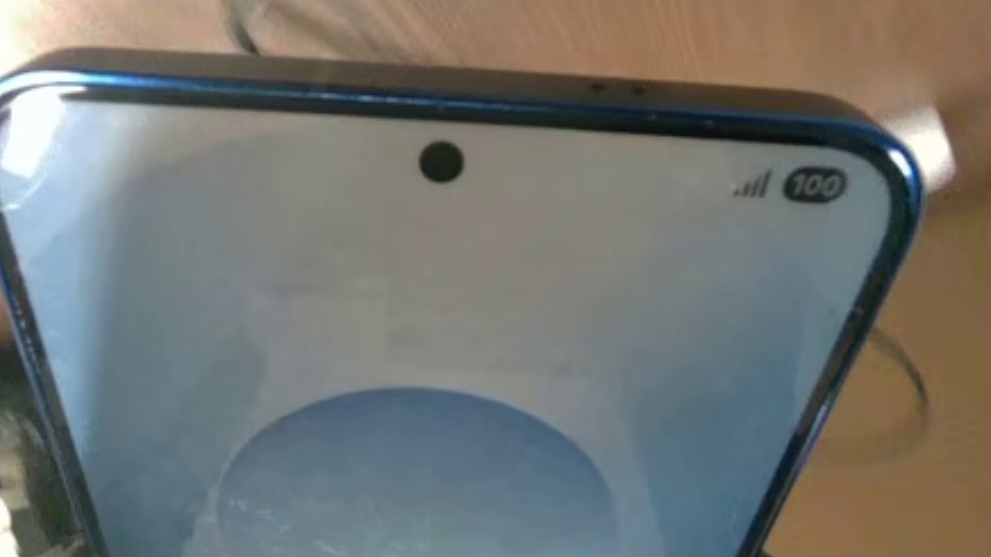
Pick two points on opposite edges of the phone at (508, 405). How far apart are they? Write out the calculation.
True size ≈ 7.3 cm
Endpoints: (34, 381), (821, 421)
Size in pixels = √((821 − 34)² + (421 − 381)²) = 788 px
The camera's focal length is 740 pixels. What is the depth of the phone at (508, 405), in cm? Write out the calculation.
Distance from the camera = focal length × true size ÷ size in pixels = 740 × 7.3 ÷ 788 = 6.9 cm
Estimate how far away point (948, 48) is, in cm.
34.1
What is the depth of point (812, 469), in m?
0.783
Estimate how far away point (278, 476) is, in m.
0.073
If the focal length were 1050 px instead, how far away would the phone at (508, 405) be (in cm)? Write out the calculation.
Distance from the camera = focal length × true size ÷ size in pixels = 1050 × 7.3 ÷ 788 = 9.7 cm
